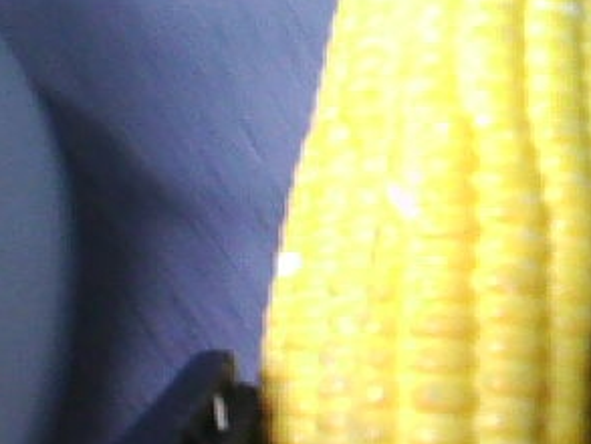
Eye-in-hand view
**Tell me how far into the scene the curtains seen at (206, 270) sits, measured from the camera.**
not in this picture

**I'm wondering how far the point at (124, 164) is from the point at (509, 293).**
234 millimetres

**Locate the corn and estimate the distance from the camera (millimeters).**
(466, 233), 98 millimetres

